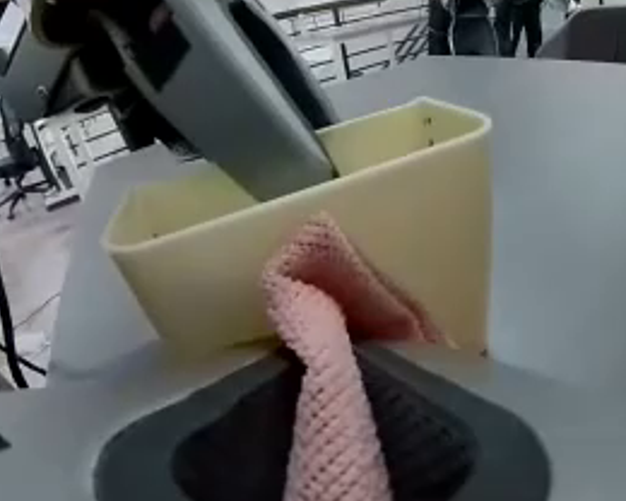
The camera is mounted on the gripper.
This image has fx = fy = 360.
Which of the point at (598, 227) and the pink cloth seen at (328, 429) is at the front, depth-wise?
pink cloth seen at (328, 429)
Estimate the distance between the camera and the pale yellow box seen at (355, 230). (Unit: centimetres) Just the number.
10.2
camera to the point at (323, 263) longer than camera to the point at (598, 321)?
nope
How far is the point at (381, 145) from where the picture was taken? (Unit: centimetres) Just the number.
14.0
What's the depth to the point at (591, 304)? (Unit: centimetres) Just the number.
16.2
